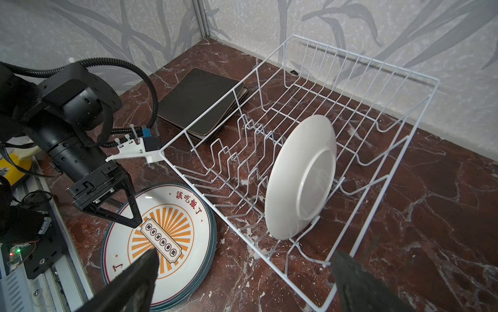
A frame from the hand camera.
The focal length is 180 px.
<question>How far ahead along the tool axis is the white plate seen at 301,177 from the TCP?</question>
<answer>0.137 m</answer>
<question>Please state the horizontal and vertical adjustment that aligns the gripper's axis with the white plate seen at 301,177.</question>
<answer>0.082 m right / 0.041 m down</answer>
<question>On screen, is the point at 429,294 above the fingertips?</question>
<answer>no</answer>
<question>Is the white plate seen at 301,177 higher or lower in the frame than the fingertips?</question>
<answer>higher</answer>
